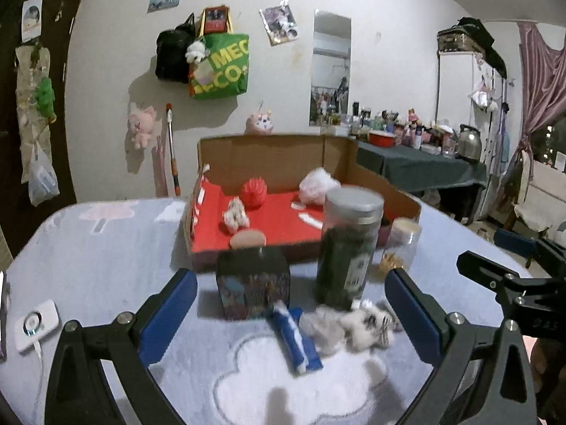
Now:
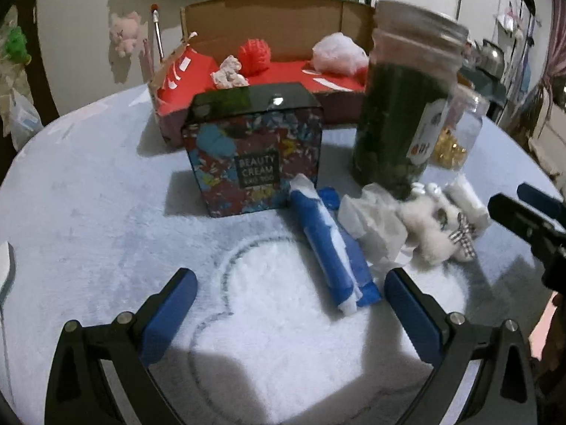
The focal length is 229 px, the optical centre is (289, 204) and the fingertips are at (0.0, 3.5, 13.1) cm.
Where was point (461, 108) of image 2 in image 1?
[399, 238]
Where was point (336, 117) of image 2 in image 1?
[308, 253]
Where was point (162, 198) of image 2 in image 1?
[195, 306]
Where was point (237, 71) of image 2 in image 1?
[241, 210]
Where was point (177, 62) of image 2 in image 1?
[196, 197]
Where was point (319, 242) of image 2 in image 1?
[287, 337]
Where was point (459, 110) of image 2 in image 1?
[396, 239]
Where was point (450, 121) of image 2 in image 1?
[390, 247]
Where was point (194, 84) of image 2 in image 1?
[209, 218]
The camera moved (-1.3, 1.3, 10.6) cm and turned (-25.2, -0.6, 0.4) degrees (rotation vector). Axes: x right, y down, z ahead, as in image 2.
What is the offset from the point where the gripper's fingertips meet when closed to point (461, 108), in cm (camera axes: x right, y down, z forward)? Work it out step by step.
Match in image 1: (399, 238)
Lens distortion: too large to triangulate
Estimated depth ~ 14.0 cm
Right of the camera ~ 14.7 cm
Down from the camera ~ -8.2 cm
From the fingertips = (right, down, depth) - fingertips = (14.7, -8.2, 14.0) - (0.0, 3.5, 13.1) = (14.7, -11.7, 0.9) cm
If I closed now, would that point be between the fingertips? no
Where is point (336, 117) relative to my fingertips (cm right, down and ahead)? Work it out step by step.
Match in image 1: (308, 253)
Lens distortion: too large to triangulate
Estimated depth ~ 19.8 cm
Right of the camera ~ 4.4 cm
Down from the camera ~ -8.1 cm
From the fingertips = (right, down, depth) - fingertips = (4.4, -8.1, 19.8) - (0.0, 3.5, 13.1) = (4.4, -11.6, 6.7) cm
If I closed now, would that point be between the fingertips? no
